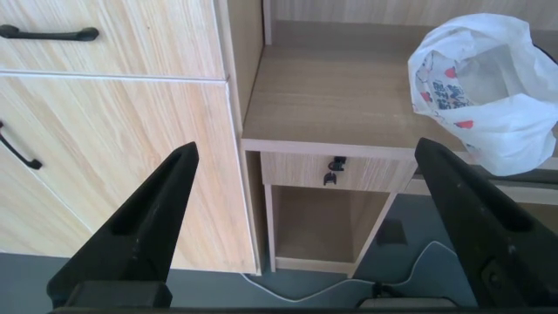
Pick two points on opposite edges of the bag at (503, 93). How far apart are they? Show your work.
True size ≈ 28.3 cm
Endpoints: (428, 33), (551, 132)
Apparent size = √((551 - 428)² + (132 - 33)²) = 158 px
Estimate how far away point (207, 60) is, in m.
0.39
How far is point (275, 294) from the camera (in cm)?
102.7
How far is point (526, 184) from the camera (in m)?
0.56
